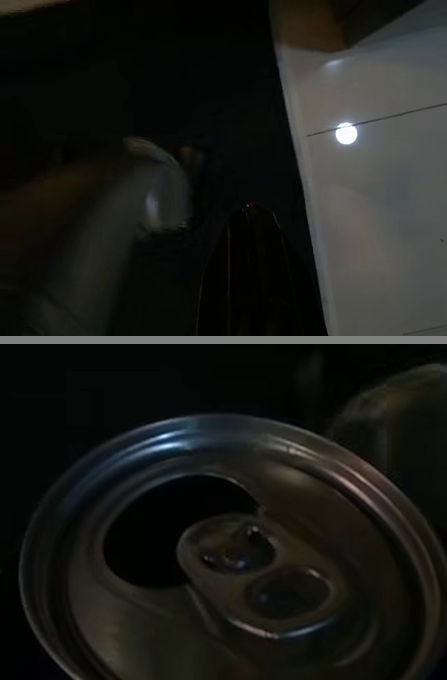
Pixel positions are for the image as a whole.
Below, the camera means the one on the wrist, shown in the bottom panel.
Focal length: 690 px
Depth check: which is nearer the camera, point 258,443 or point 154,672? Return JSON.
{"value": "point 154,672"}
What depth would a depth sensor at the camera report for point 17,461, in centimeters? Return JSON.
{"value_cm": 50.5}
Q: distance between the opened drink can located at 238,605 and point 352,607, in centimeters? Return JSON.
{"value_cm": 1.3}
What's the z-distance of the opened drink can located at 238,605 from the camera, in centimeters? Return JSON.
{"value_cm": 7.7}
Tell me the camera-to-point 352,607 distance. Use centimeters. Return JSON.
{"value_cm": 7.8}
